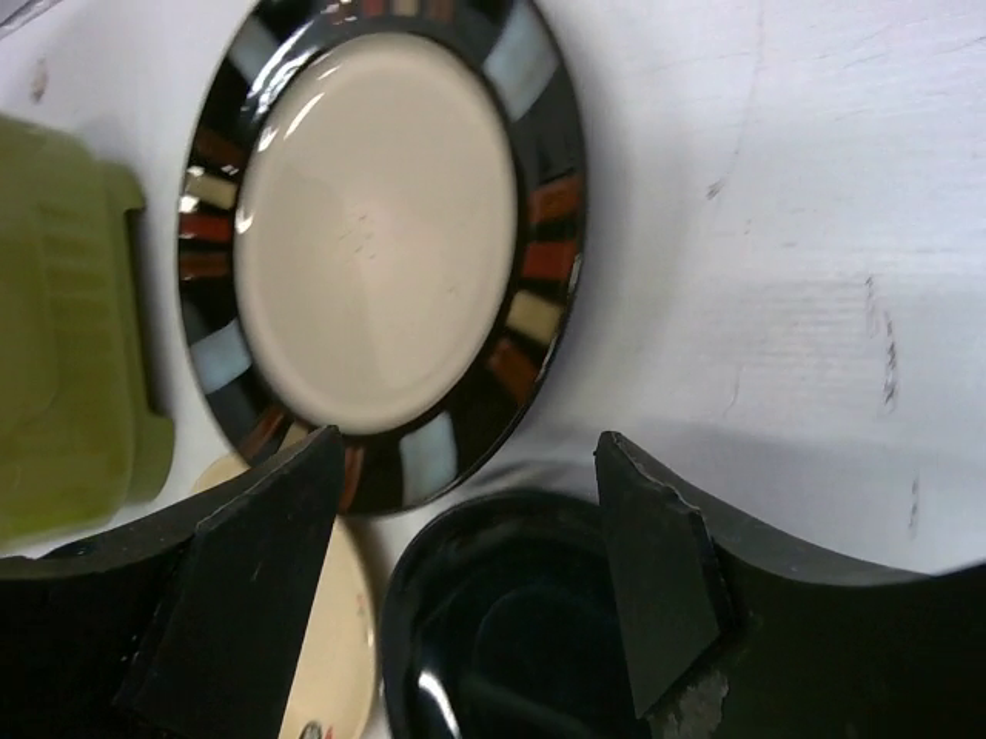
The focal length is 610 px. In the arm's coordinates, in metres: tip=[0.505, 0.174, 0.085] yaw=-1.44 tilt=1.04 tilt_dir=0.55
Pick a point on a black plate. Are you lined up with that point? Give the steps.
Black plate: at (405, 465)
Where the gripper would land if lowered vertically: (581, 432)
Offset right in the picture ≈ -0.063 m
Offset up in the picture ≈ -0.014 m
Picture right, in the arm's axes = (cos(yaw), sin(yaw)) = (cos(-1.44), sin(-1.44)) = (0.130, -0.991)
Picture up, in the arm's axes = (-sin(yaw), cos(yaw)) = (0.991, 0.130)
Move = offset right × picture right + offset up × picture up = -0.063 × (0.130, -0.991) + (-0.014) × (0.991, 0.130) = (-0.022, 0.061) m
New position = tip + move = (0.505, 0.174) + (-0.022, 0.061) = (0.483, 0.235) m
Length of the move = √((-0.022)² + 0.061²) = 0.065 m
Lined up (within 0.02 m)? 0.065 ≥ 0.02, so no
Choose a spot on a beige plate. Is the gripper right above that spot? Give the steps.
Beige plate: at (333, 688)
Where the gripper would land if lowered vertically: (581, 432)
Offset right in the picture ≈ -0.123 m
Offset up in the picture ≈ -0.120 m
Picture right, in the arm's axes = (cos(yaw), sin(yaw)) = (cos(-1.44), sin(-1.44)) = (0.130, -0.991)
Picture up, in the arm's axes = (-sin(yaw), cos(yaw)) = (0.991, 0.130)
Move = offset right × picture right + offset up × picture up = -0.123 × (0.130, -0.991) + (-0.120) × (0.991, 0.130) = (-0.135, 0.106) m
New position = tip + move = (0.505, 0.174) + (-0.135, 0.106) = (0.370, 0.280) m
Length of the move = √((-0.135)² + 0.106²) = 0.172 m
Lined up (within 0.02 m)? 0.172 ≥ 0.02, so no
